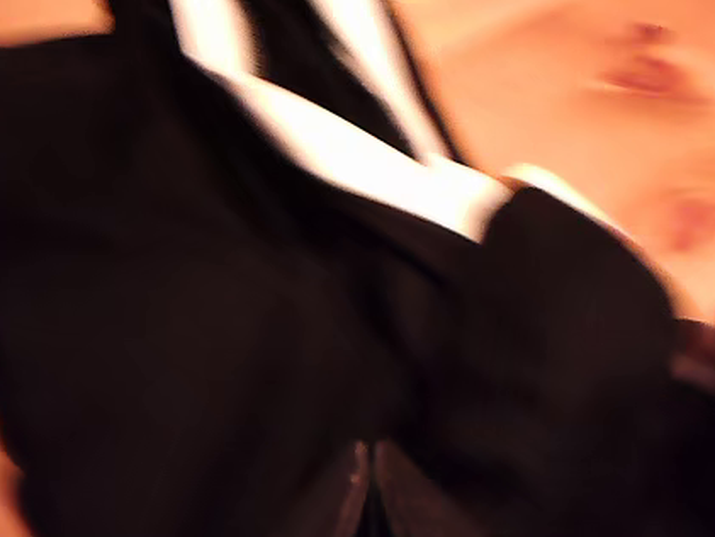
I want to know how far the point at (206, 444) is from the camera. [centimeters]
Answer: Its depth is about 24.3 centimeters.
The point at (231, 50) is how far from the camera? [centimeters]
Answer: It's roughly 27.4 centimeters from the lens.
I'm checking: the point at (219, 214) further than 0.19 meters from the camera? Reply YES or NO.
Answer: YES
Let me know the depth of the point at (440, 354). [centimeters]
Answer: Looks like 25.8 centimeters.
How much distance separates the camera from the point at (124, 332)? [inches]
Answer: Somewhere near 10.1 inches.
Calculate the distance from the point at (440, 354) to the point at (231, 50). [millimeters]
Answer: I'd say 129 millimeters.
